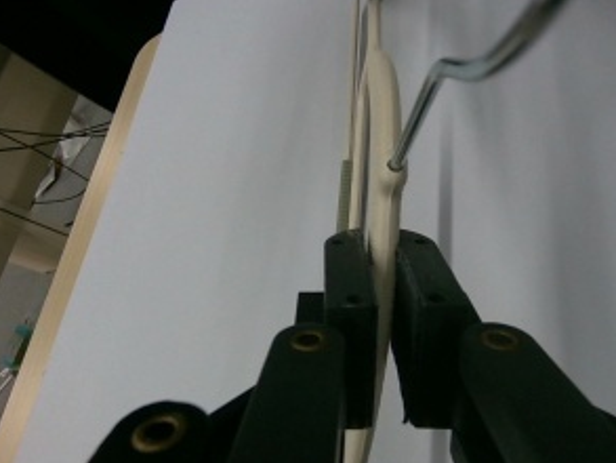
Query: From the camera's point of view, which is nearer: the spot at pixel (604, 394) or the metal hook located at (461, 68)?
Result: spot at pixel (604, 394)
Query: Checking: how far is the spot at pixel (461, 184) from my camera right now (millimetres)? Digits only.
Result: 201
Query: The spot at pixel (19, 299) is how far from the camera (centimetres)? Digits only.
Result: 216.5
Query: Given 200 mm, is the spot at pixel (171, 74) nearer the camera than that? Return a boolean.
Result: false
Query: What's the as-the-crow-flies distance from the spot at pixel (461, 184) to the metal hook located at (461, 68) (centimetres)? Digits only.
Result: 6.1
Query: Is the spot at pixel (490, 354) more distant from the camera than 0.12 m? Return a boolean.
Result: false
